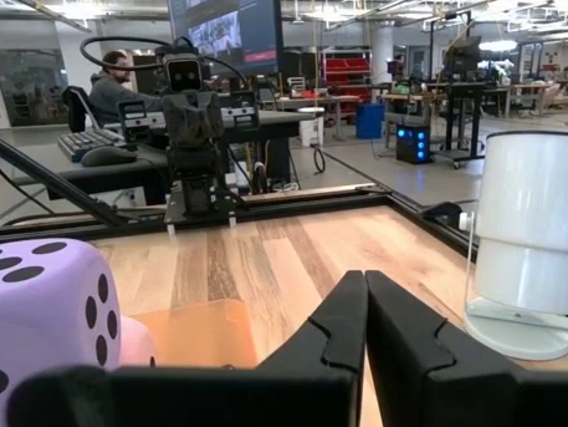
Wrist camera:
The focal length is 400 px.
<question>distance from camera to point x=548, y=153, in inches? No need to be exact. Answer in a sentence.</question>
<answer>Along the camera's viewing axis, point x=548, y=153 is 12 inches out.</answer>
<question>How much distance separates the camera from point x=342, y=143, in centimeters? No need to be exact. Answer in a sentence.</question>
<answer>Point x=342, y=143 sits 586 centimeters from the camera.</answer>
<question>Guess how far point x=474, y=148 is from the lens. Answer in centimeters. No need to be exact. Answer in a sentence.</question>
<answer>The distance between the lens and point x=474, y=148 is 459 centimeters.</answer>
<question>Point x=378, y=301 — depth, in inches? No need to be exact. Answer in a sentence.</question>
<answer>The range from the camera to point x=378, y=301 is 3 inches.</answer>
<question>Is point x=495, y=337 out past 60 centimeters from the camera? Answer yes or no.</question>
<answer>no</answer>
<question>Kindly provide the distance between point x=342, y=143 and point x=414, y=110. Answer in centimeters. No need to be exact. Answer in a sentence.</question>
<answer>Between point x=342, y=143 and point x=414, y=110, the distance is 118 centimeters.</answer>
